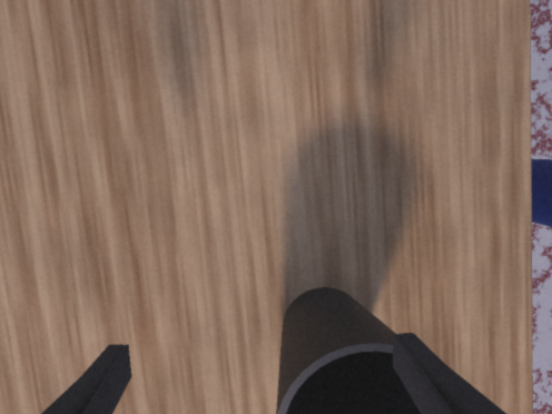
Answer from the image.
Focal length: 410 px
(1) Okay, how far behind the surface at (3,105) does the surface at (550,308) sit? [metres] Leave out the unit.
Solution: 1.04
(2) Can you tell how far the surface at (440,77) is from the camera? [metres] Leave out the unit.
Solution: 0.23
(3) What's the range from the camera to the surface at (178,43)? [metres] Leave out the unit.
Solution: 0.22
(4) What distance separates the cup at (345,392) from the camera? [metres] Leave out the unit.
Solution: 0.22
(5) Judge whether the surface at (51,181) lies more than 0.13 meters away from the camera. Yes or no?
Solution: Yes
